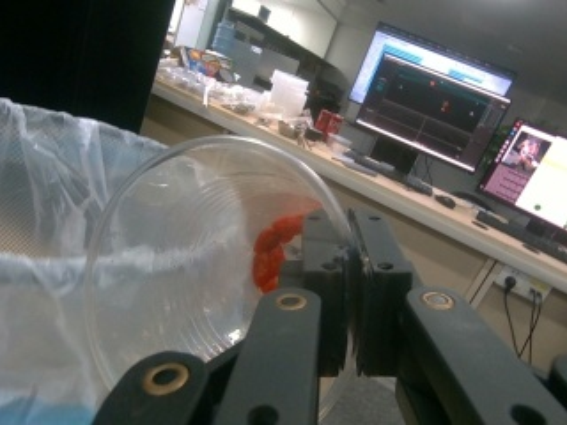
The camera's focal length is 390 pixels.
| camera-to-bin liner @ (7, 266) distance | 0.15 m. |
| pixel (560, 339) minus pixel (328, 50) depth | -3.21 m. |
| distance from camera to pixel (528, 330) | 1.35 m. |
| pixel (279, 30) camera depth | 4.78 m. |
